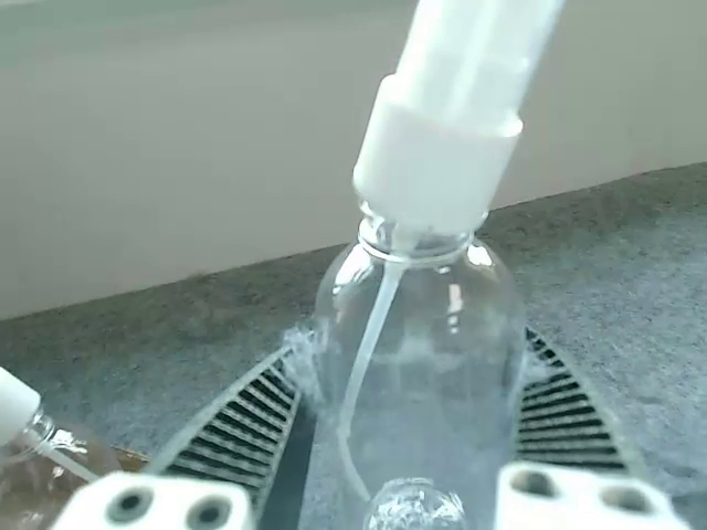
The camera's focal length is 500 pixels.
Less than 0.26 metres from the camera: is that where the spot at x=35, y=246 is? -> No
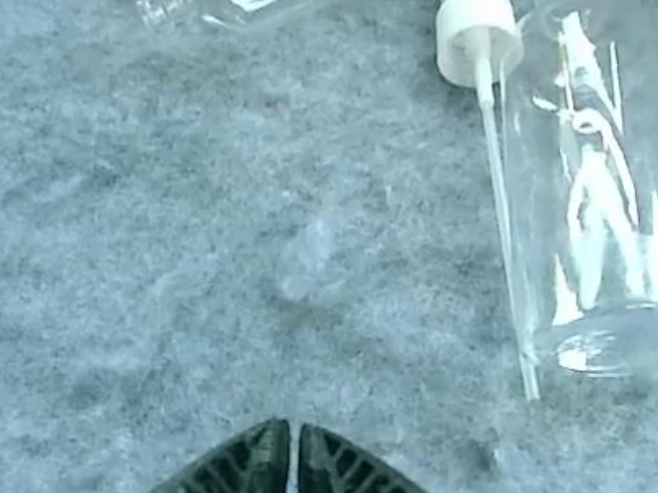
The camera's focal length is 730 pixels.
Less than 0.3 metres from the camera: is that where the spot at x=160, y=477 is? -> Yes
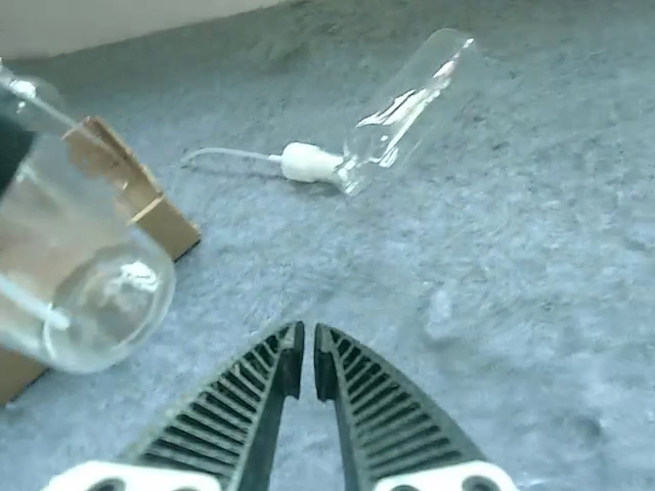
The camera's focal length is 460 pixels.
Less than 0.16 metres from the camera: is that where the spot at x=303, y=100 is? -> No
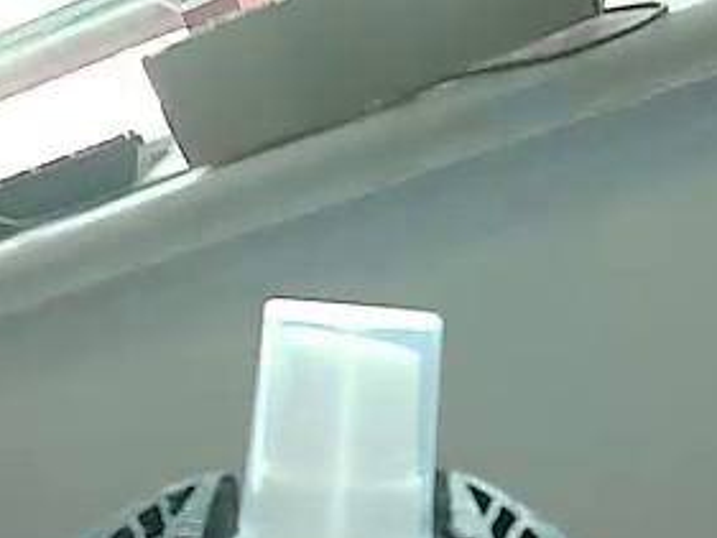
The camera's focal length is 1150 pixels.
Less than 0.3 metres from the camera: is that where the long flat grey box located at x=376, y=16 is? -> No
